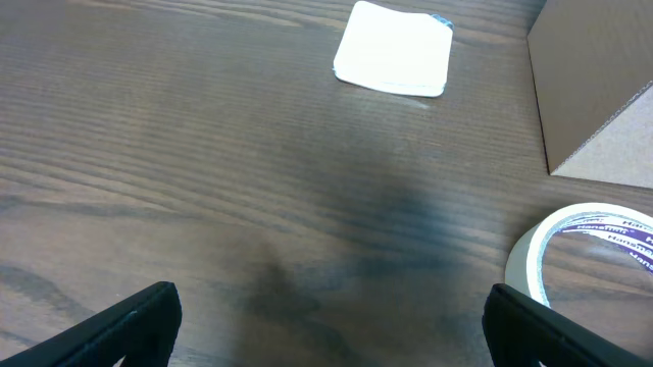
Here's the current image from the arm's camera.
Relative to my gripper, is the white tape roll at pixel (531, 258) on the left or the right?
Right

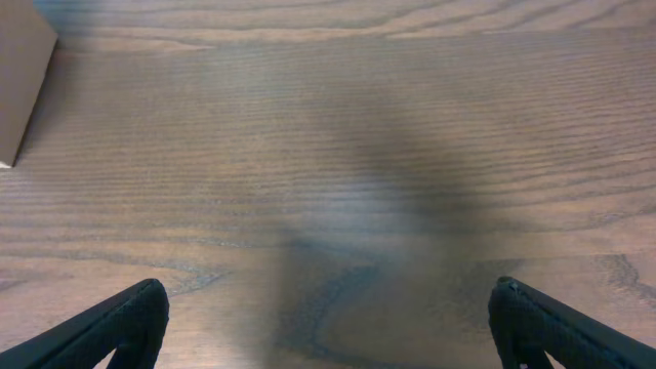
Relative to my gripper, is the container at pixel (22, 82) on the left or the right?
Left

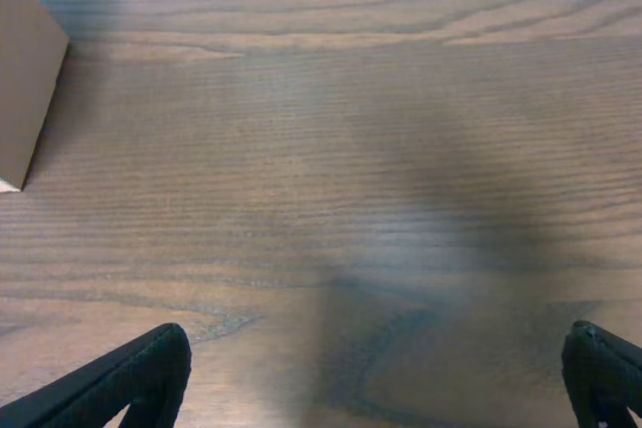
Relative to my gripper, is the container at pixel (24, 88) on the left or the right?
Left

